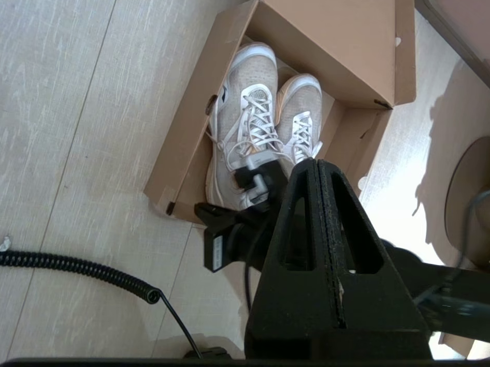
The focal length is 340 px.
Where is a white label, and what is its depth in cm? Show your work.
Location: (218, 238)
Endpoints: (217, 236), (217, 269)
Size in pixels = 269 - 236 = 33 px
Real size ≈ 3.5 cm
Distance from the camera = focal length * real size / size in pixels = 340 * 3.5 / 33 = 36.1 cm
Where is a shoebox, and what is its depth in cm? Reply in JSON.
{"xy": [339, 36], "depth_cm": 52.9}
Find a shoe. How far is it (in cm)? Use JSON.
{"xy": [242, 124], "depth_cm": 49.8}
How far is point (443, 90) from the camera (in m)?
0.90
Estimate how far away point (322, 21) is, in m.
0.51
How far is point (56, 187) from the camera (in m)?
0.44
